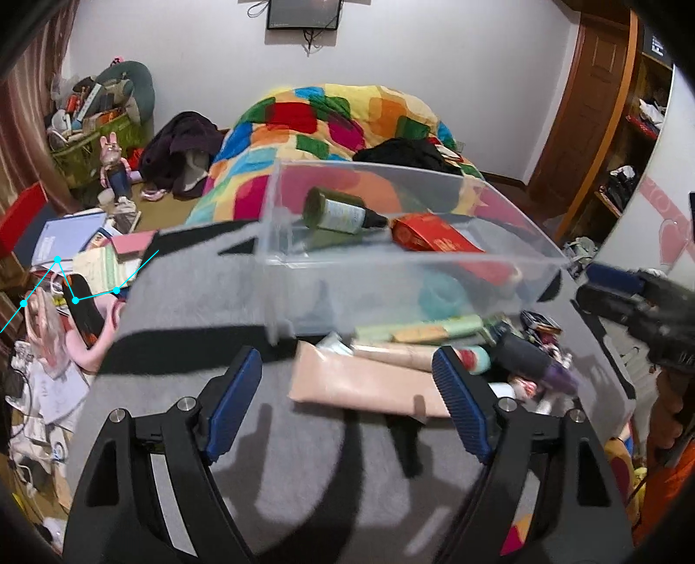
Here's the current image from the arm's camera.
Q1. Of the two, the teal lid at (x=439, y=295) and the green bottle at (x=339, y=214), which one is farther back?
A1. the green bottle

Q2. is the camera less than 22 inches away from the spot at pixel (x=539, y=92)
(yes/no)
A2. no

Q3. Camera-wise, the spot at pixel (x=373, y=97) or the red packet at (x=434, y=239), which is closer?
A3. the red packet at (x=434, y=239)

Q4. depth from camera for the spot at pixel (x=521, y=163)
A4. 76.3 inches

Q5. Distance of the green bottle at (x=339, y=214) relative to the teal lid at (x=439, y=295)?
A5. 4.8 inches

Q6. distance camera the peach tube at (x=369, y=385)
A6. 5.5 inches

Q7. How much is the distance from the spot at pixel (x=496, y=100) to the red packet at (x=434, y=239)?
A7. 81.9 inches

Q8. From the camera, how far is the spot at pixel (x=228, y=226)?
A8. 11.0 inches

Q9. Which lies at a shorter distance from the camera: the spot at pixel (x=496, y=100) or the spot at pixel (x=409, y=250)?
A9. the spot at pixel (x=409, y=250)

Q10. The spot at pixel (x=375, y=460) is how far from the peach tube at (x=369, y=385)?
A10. 1.9 inches

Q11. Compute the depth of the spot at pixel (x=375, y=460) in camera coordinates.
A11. 5.0 inches

